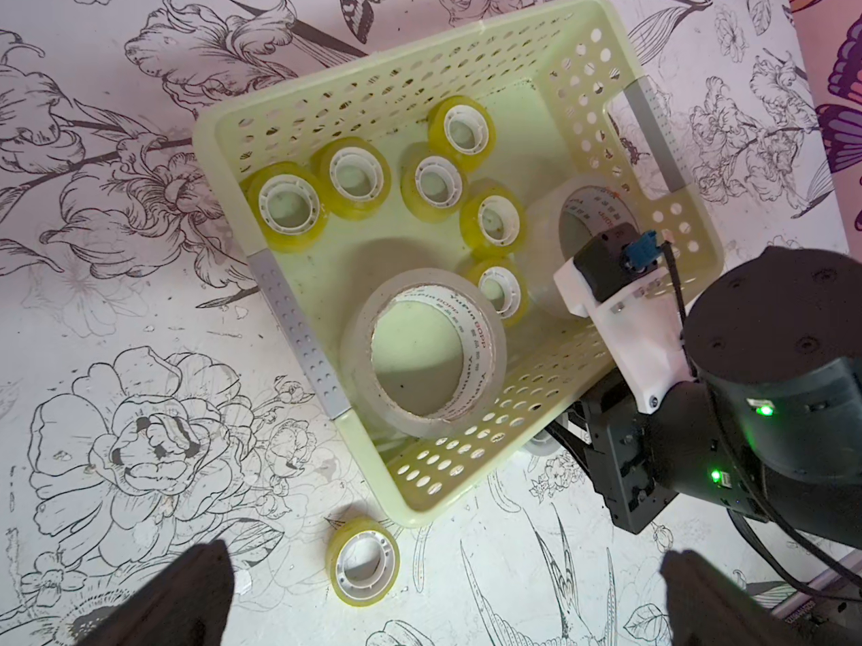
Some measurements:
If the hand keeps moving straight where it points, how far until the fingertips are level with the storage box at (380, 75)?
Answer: Looking down the gripper's axis, the fingertips are behind the storage box at (380, 75) by 21.8 centimetres.
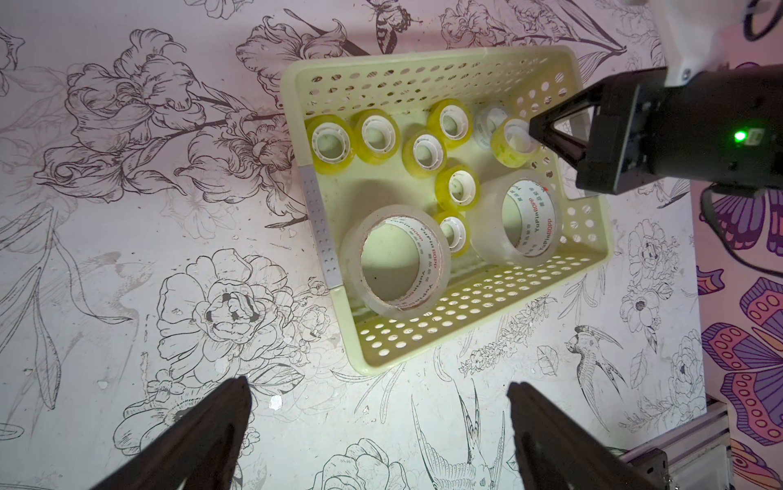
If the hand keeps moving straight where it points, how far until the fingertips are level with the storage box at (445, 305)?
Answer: Looking down the gripper's axis, the fingertips are behind the storage box at (445, 305) by 14.7 centimetres.
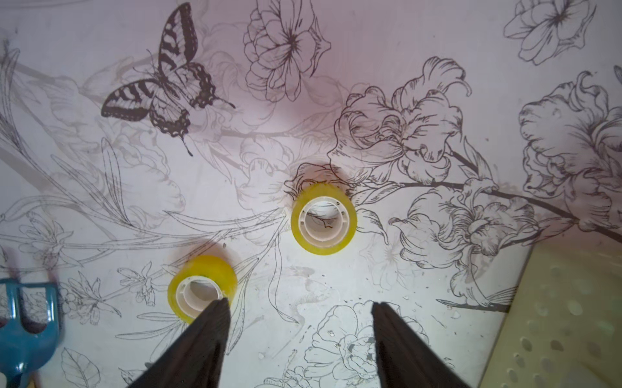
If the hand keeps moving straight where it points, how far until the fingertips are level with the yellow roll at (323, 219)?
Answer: Looking down the gripper's axis, the fingertips are behind the yellow roll at (323, 219) by 7.8 centimetres.
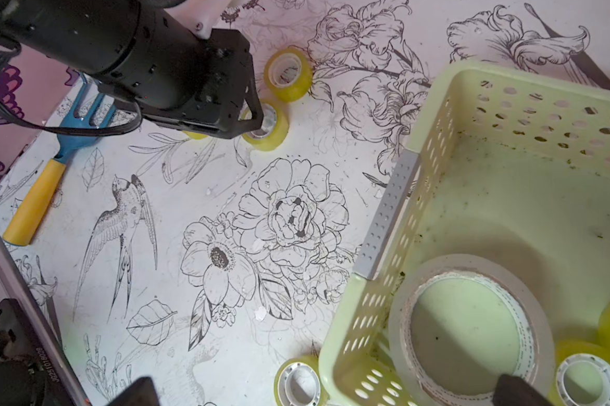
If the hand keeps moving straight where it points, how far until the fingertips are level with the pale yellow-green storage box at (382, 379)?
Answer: Looking down the gripper's axis, the fingertips are behind the pale yellow-green storage box at (382, 379) by 10.5 centimetres.
